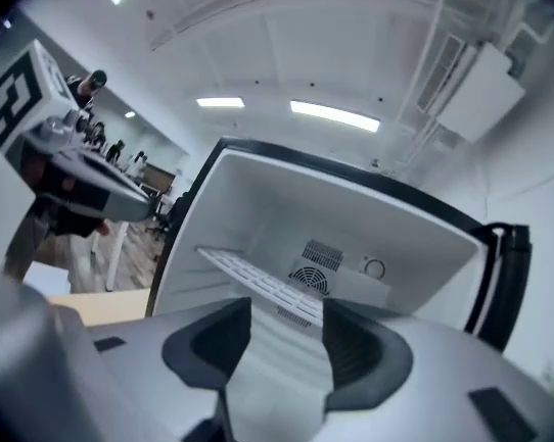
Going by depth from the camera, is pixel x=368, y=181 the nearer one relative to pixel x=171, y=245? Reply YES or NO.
YES
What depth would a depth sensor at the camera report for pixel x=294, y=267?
Approximately 347 mm
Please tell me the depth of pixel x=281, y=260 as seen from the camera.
Approximately 363 mm
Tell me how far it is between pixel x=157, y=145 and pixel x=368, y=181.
Approximately 4992 mm
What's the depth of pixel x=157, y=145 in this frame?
Approximately 3344 mm
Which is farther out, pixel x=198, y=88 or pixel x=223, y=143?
Pixel x=198, y=88
